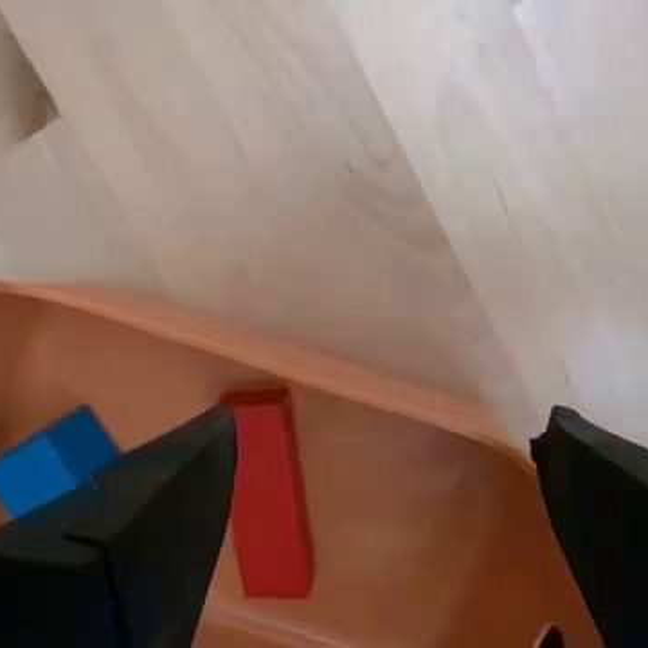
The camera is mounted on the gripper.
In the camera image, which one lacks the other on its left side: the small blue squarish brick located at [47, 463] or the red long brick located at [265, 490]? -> the small blue squarish brick
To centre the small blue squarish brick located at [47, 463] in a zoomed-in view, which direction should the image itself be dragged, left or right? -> right
